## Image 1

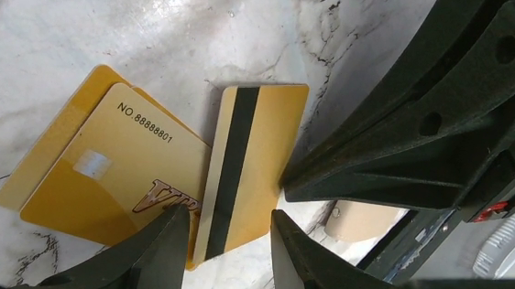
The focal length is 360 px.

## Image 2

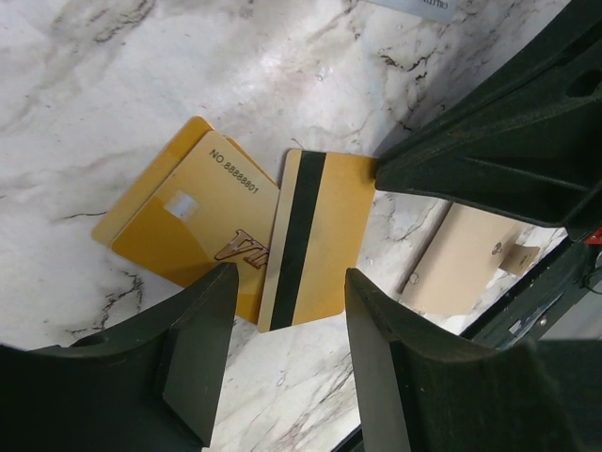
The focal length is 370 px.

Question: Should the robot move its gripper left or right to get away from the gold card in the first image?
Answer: right

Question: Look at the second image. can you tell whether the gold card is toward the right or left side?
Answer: left

